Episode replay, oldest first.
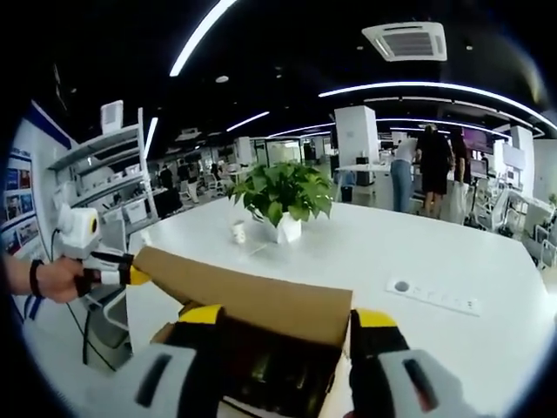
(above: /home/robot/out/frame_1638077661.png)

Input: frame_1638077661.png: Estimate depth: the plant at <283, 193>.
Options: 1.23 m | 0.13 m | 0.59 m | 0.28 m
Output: 0.59 m
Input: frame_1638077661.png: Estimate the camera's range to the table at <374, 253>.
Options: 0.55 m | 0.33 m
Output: 0.55 m
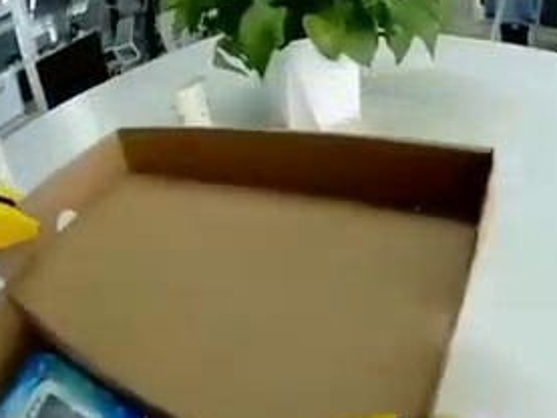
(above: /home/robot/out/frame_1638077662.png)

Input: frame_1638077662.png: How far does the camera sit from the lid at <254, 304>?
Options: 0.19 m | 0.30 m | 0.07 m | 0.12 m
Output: 0.19 m
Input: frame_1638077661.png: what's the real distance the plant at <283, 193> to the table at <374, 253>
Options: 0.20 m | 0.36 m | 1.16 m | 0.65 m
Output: 0.36 m
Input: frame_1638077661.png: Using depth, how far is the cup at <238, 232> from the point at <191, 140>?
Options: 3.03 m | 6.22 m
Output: 6.22 m
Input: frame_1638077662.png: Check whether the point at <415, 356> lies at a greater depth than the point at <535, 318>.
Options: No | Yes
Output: No
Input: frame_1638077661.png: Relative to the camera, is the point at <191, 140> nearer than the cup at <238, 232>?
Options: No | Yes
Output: No
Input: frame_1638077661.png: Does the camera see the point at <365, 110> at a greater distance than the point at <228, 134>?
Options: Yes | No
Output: No
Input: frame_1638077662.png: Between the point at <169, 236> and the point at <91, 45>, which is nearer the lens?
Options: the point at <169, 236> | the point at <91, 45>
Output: the point at <169, 236>
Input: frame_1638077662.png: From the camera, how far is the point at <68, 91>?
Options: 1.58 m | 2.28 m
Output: 2.28 m
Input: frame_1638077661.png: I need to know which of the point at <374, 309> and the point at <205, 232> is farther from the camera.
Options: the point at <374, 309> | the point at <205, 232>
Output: the point at <205, 232>
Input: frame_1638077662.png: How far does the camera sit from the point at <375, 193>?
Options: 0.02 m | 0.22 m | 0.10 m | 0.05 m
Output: 0.22 m
